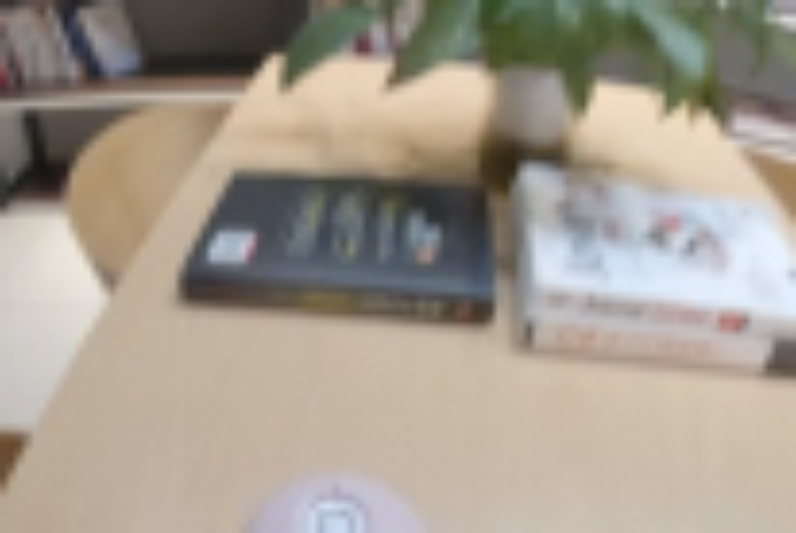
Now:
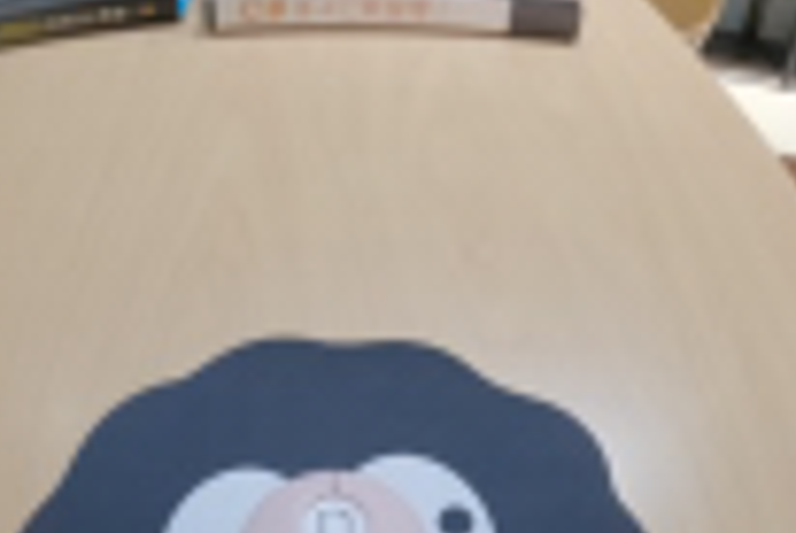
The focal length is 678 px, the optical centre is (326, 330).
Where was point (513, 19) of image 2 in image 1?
[771, 359]
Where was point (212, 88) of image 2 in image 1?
[544, 425]
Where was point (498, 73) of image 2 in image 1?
[760, 421]
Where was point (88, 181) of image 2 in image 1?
[457, 525]
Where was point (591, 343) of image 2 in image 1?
out of view
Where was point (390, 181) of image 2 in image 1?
out of view
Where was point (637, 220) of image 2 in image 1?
out of view
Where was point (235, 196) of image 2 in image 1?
out of view
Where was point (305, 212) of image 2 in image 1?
out of view
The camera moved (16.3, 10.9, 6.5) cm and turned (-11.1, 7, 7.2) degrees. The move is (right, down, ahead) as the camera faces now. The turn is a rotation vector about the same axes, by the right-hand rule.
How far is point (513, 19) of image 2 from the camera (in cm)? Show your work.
In image 1: (771, 359)
Lens distortion: too large to triangulate
Depth by eye ≈ 43.1 cm
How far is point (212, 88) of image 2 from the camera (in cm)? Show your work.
In image 1: (544, 425)
Lens distortion: too large to triangulate
Depth by eye ≈ 39.1 cm
